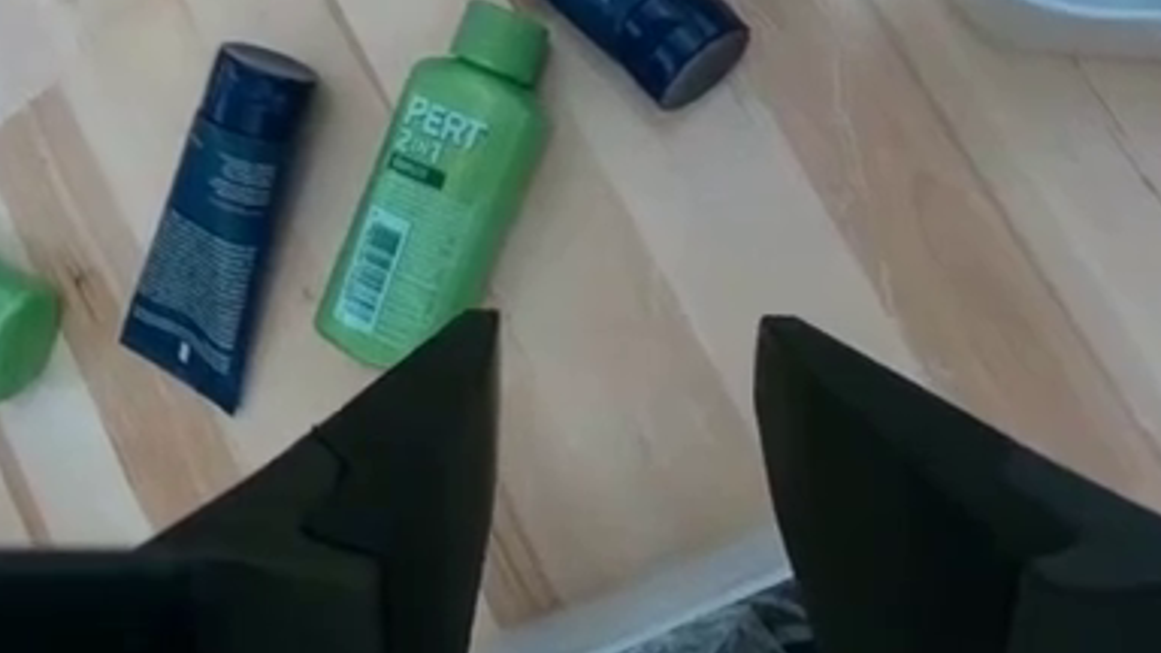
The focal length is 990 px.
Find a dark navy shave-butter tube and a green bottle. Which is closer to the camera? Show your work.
Dark navy shave-butter tube: at (204, 282), depth ≈ 28.0 cm
Green bottle: at (464, 140), depth ≈ 24.7 cm
Compare the depths: 24.7 < 28.0
Answer: green bottle
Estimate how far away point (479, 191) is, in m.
0.248
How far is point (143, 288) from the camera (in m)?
0.293
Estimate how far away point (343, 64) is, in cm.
28.4
